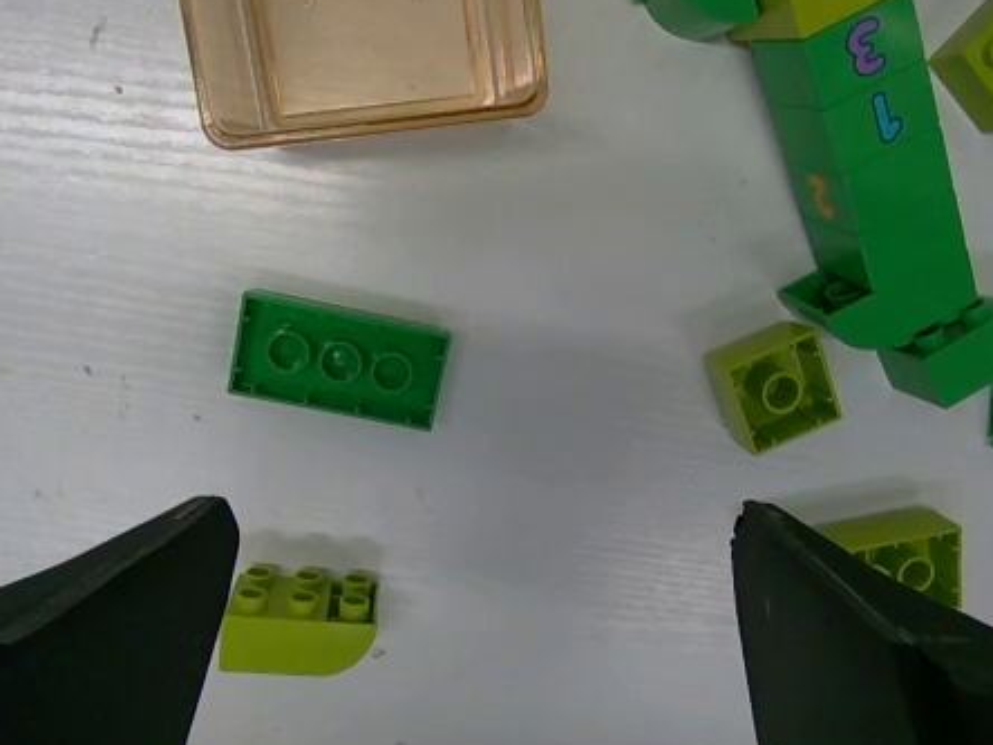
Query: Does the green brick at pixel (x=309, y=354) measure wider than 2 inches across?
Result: no
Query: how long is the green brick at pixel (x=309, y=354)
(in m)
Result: 0.063 metres, roughly.
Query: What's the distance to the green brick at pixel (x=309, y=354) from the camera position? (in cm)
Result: Estimated at 26.8 centimetres.
